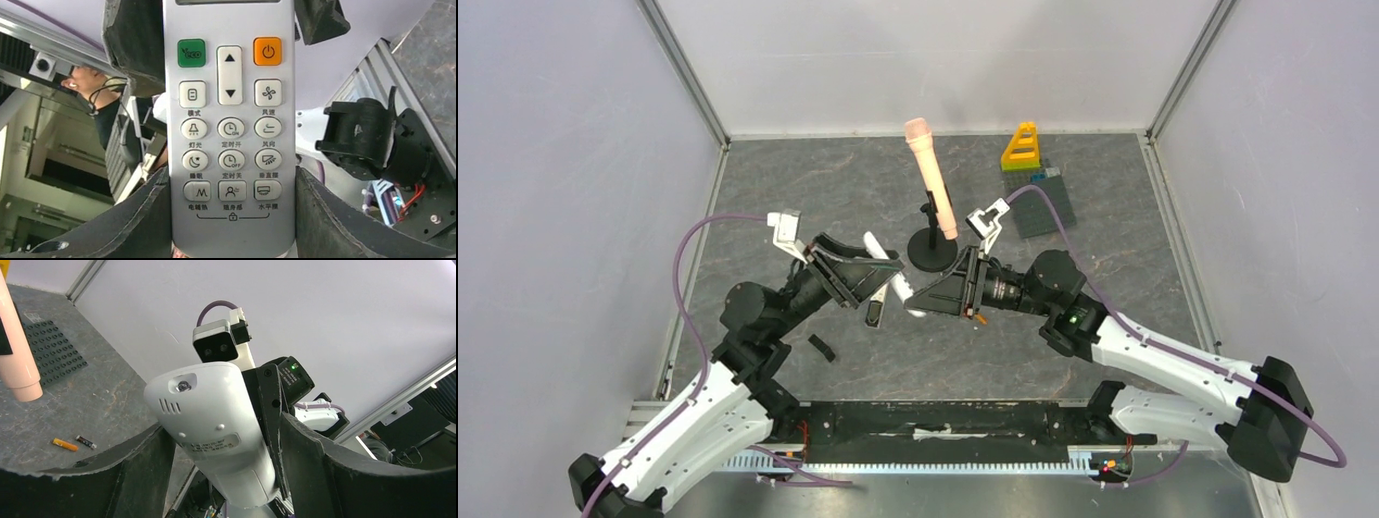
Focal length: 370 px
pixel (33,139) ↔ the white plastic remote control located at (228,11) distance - 5312 mm
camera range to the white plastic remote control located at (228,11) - 127 mm
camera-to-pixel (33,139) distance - 4808 mm
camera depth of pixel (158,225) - 107 mm
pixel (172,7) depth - 128 mm
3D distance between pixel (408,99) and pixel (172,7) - 528 mm
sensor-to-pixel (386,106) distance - 610 mm
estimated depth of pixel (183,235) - 134 mm
